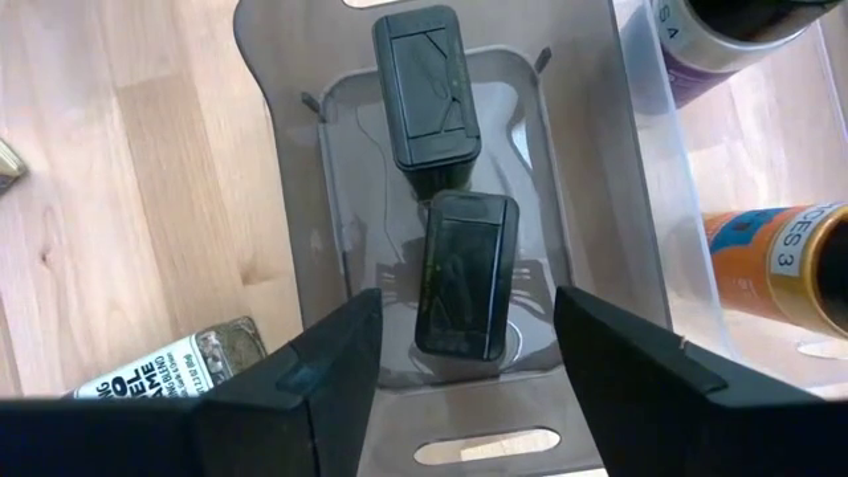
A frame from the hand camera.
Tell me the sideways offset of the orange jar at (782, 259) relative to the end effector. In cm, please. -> right by 11.5 centimeters
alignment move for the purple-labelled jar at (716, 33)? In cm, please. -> right by 8.6 centimeters / up by 7.0 centimeters
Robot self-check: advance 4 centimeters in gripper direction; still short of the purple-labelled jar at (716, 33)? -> yep
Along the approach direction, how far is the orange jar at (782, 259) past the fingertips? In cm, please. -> 4.0 centimeters
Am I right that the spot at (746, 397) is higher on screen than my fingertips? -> nope
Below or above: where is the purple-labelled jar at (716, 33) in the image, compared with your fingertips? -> above
